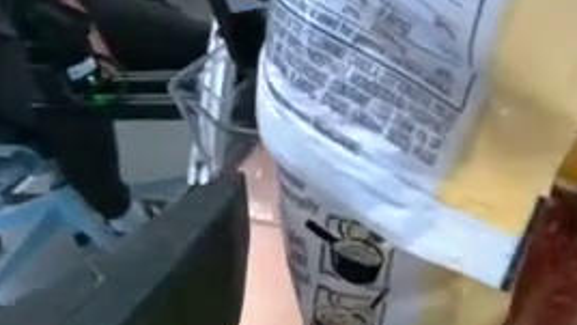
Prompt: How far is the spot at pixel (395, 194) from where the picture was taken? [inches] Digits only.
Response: 3.5

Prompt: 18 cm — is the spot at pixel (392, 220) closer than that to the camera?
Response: yes

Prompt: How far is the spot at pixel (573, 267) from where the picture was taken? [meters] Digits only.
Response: 0.108

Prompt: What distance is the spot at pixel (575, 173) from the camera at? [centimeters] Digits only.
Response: 10.2

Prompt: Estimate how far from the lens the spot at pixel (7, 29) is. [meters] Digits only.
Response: 0.728

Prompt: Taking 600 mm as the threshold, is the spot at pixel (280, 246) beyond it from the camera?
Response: no

